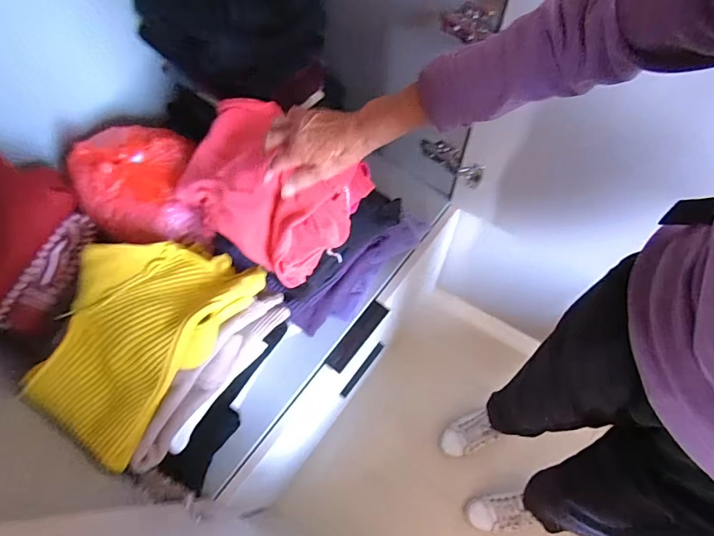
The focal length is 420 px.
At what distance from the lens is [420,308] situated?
1.429 meters

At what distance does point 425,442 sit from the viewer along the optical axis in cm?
133.8

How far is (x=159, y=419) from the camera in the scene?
21.25 inches

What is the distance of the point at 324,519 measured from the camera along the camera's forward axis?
112.9cm

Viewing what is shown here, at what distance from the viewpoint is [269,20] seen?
0.697 m

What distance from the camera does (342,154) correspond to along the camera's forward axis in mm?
453

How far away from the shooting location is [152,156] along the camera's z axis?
27.40 inches

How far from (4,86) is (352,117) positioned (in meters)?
0.681

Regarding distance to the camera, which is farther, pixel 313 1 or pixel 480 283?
pixel 480 283

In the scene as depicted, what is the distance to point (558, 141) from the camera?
60.8cm

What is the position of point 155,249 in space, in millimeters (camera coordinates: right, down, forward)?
(-273, -24, 574)

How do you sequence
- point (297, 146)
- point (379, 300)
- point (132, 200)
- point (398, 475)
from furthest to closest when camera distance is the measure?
point (398, 475) > point (379, 300) > point (132, 200) > point (297, 146)

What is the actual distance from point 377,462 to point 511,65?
3.908ft

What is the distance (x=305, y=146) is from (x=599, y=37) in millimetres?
278

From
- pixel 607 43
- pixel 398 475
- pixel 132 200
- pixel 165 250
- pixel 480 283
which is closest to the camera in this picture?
pixel 607 43

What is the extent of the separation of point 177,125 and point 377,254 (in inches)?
21.24

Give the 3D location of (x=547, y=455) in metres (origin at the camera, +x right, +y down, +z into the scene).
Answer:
(0.565, 0.557, 1.242)

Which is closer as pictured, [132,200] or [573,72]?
[573,72]

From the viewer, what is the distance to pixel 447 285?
1.229m

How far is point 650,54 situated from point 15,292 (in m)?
0.763

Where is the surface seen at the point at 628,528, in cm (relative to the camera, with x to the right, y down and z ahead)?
(34.3, 32.8, 52.5)

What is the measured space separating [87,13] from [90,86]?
0.425 ft

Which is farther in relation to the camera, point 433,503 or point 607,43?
point 433,503
